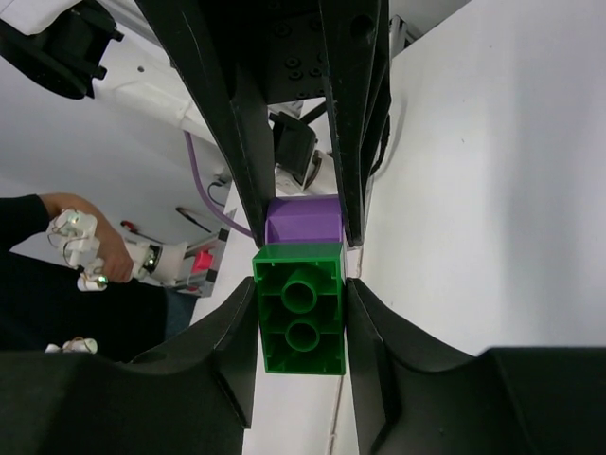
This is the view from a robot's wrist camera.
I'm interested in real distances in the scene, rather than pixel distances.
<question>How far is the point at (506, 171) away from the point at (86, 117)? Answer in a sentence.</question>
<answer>The distance from the point at (506, 171) to the point at (86, 117) is 127.3 cm.</answer>
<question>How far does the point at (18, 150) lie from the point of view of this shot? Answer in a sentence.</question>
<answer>The distance between the lens and the point at (18, 150) is 142.1 cm.</answer>
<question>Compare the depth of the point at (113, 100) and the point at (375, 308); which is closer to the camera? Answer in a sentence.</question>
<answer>Comparing the point at (113, 100) and the point at (375, 308), the smaller distance from the camera belongs to the point at (375, 308).</answer>
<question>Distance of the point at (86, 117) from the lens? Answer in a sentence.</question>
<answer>The distance from the camera to the point at (86, 117) is 119.2 cm.</answer>
